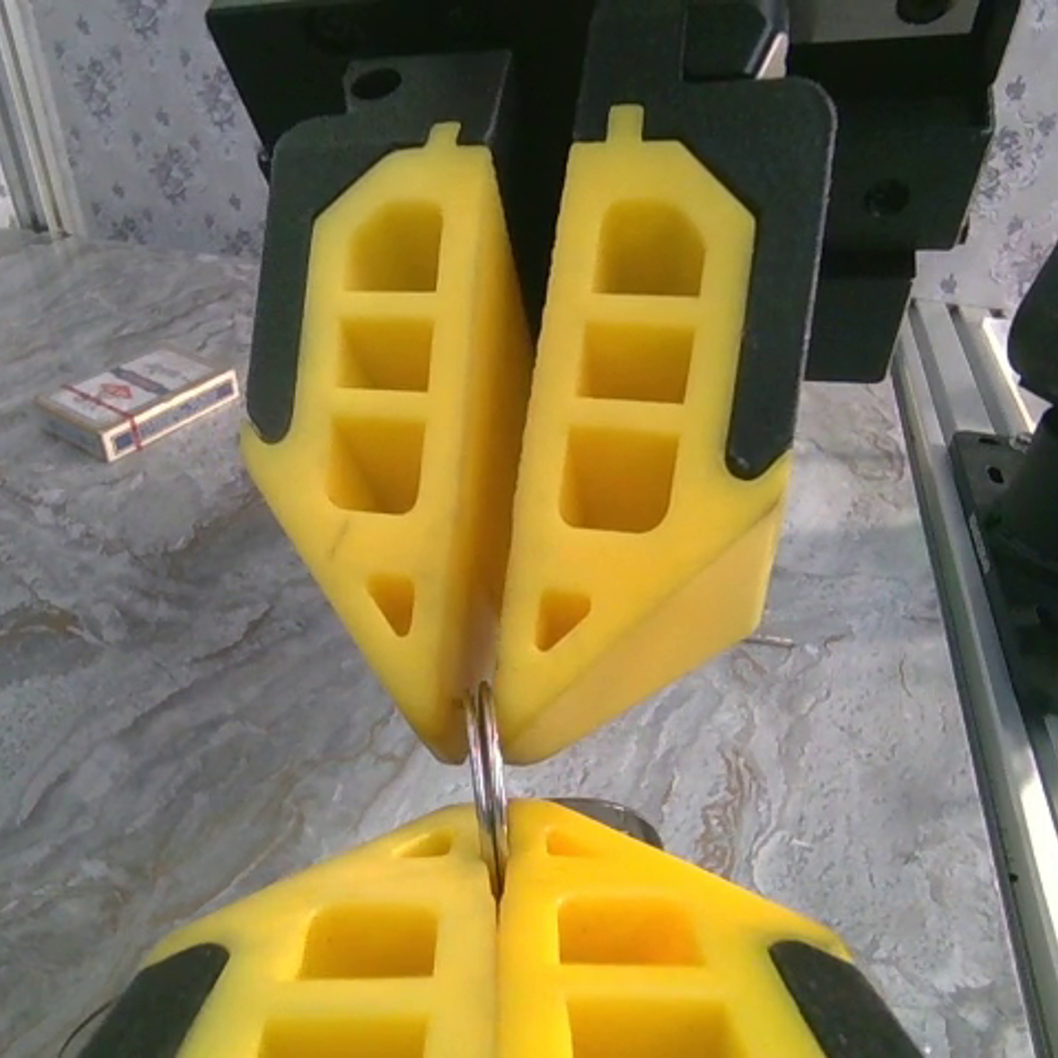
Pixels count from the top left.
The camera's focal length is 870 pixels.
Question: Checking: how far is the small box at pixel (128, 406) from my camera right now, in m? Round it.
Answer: About 0.45 meters from the camera.

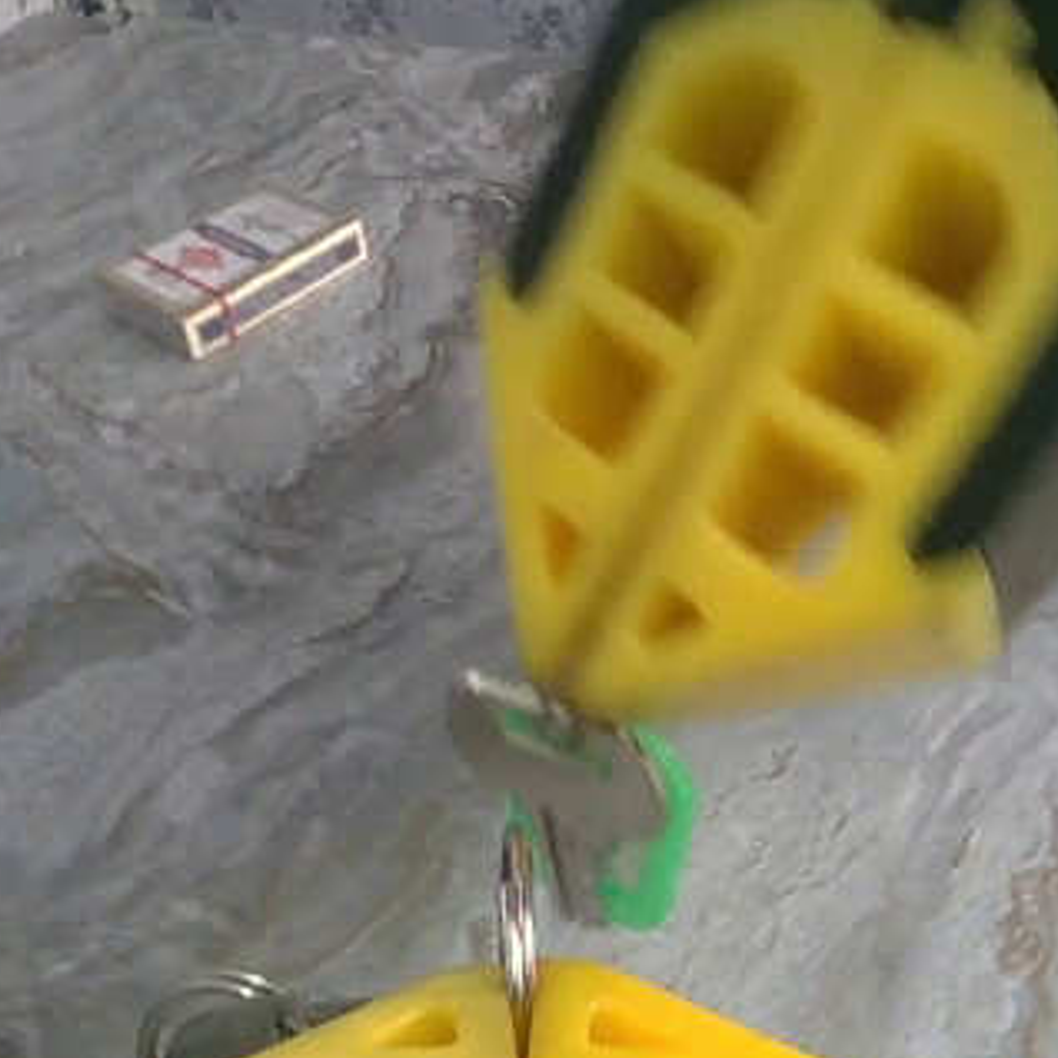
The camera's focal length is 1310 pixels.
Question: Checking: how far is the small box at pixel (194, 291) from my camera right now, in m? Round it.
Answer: About 0.48 meters from the camera.

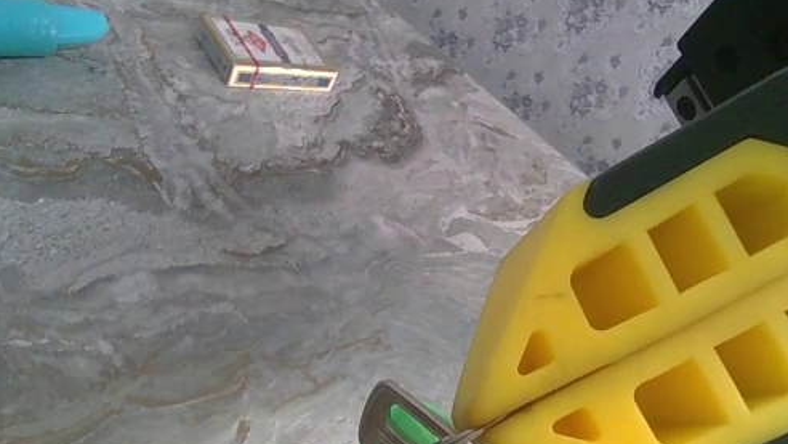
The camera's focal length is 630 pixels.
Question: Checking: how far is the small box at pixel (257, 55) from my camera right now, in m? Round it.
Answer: About 0.44 meters from the camera.

